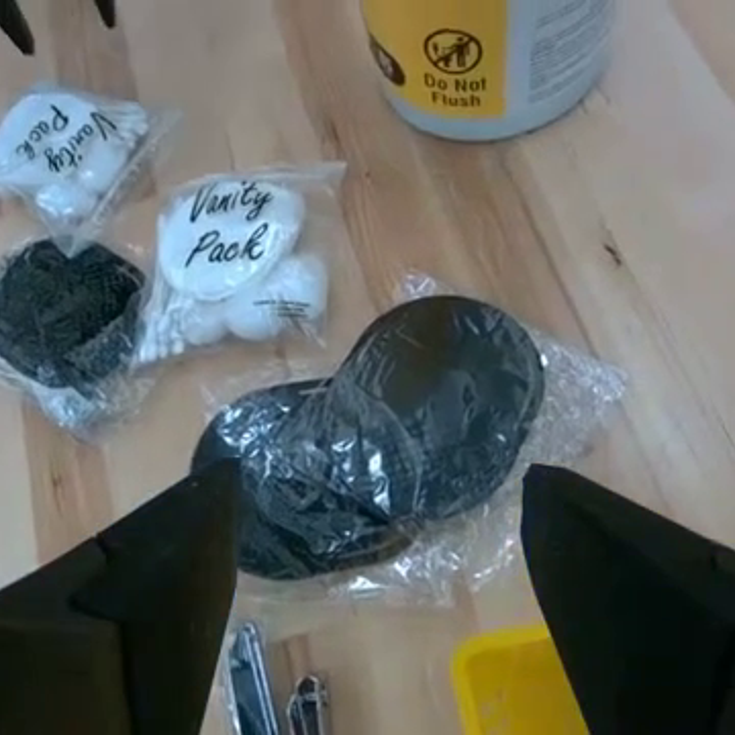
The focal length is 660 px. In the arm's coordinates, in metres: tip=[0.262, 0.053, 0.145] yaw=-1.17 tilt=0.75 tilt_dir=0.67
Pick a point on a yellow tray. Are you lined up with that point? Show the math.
Yellow tray: at (519, 687)
Spot straight below the gripper: (446, 559)
Offset right in the image ≈ 0.022 m
Offset up in the image ≈ -0.043 m
Image right, in the arm's axes = (cos(yaw), sin(yaw)) = (cos(-1.17), sin(-1.17)) = (0.390, -0.921)
Image up, in the arm's axes = (-sin(yaw), cos(yaw)) = (0.921, 0.390)
Move = offset right · image right + offset up · image up = 0.022 · (0.390, -0.921) + (-0.043) · (0.921, 0.390) = (-0.031, -0.037) m
Target = tip + move = (0.262, 0.053) + (-0.031, -0.037) = (0.231, 0.016) m
Distance to move = √((-0.031)² + (-0.037)²) = 0.048 m
Lined up (within 0.02 m)? 0.048 ≥ 0.02, so no
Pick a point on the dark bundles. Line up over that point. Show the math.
Dark bundles: at (378, 442)
Spot straight below the gripper: (446, 559)
Offset right in the image ≈ -0.021 m
Offset up in the image ≈ 0.042 m
Image right, in the arm's axes = (cos(yaw), sin(yaw)) = (cos(-1.17), sin(-1.17)) = (0.390, -0.921)
Image up, in the arm's axes = (-sin(yaw), cos(yaw)) = (0.921, 0.390)
Move = offset right · image right + offset up · image up = -0.021 · (0.390, -0.921) + 0.042 · (0.921, 0.390) = (0.030, 0.036) m
Target = tip + move = (0.262, 0.053) + (0.030, 0.036) = (0.292, 0.089) m
Distance to move = √(0.030² + 0.036²) = 0.047 m
Lined up already (within 0.02 m)? 0.047 ≥ 0.02, so no
